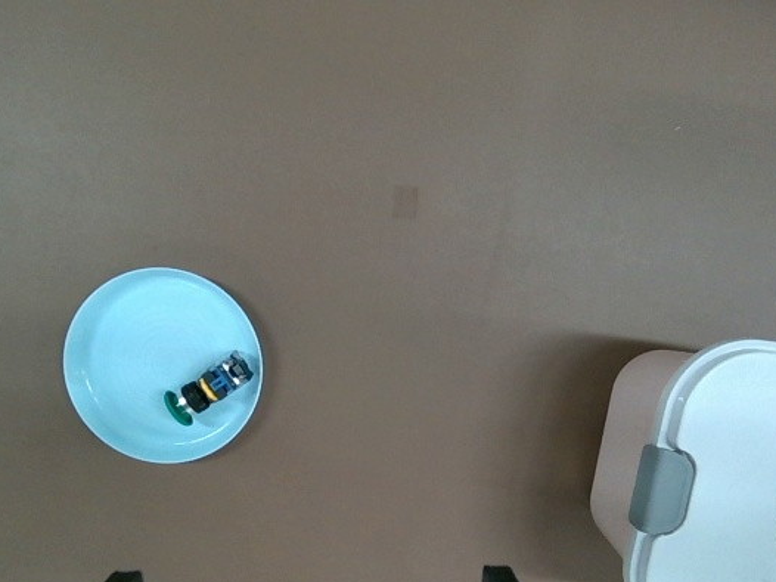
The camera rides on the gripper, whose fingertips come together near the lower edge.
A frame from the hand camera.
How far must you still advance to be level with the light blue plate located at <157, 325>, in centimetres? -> 38.1 cm.
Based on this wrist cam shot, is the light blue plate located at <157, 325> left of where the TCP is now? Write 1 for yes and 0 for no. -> 1
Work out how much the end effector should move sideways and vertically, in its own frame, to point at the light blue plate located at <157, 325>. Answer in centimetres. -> 17.5 cm left / 6.2 cm up.
